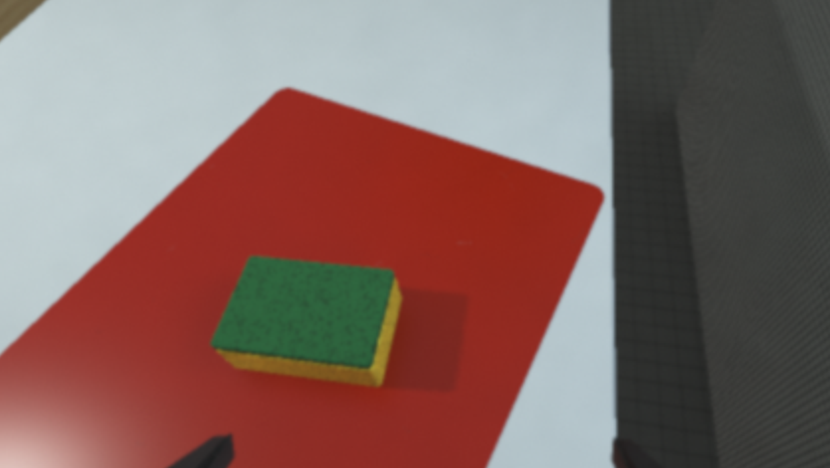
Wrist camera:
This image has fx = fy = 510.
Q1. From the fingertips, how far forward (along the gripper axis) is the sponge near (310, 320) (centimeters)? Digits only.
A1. 15.6

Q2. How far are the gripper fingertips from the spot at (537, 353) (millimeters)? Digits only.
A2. 188

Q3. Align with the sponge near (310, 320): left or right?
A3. left

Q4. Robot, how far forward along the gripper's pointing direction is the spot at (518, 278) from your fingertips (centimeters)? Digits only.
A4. 20.8

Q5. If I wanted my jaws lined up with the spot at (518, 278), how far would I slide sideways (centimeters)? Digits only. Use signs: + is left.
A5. -4.8

